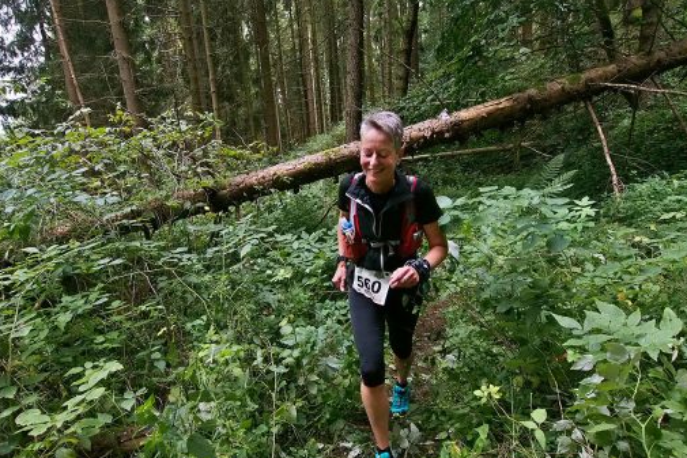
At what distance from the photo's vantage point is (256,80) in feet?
64.5

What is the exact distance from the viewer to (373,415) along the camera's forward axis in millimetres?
2546

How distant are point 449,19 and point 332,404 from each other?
6779 mm

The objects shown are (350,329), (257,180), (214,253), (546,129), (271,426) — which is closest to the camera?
(271,426)

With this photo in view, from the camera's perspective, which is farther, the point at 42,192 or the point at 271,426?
the point at 42,192

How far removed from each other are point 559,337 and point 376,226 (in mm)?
1326

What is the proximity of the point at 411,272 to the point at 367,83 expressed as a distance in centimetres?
2361

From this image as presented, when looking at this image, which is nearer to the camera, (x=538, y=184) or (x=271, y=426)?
(x=271, y=426)

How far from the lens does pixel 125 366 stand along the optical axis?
10.5 ft

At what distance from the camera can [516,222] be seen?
2.62 meters

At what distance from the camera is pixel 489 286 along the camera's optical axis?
2.91 m

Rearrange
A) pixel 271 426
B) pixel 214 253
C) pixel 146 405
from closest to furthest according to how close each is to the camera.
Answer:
1. pixel 146 405
2. pixel 271 426
3. pixel 214 253

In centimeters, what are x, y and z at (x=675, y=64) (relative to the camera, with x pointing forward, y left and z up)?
(601, -467, 232)

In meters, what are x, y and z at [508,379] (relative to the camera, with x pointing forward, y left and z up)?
(2.85, -1.09, -1.00)

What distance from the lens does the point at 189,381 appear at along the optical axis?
2.62m

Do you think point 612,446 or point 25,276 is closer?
point 612,446

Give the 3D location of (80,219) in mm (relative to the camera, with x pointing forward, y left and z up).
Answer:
(4325, 2679, 98)

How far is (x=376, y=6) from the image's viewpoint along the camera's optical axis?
1456 cm

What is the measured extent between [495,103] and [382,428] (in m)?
4.90

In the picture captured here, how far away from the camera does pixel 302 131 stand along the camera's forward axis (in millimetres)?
26879

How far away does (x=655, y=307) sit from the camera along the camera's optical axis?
8.64 feet

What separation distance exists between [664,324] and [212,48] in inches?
711

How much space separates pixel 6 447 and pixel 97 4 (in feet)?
54.6
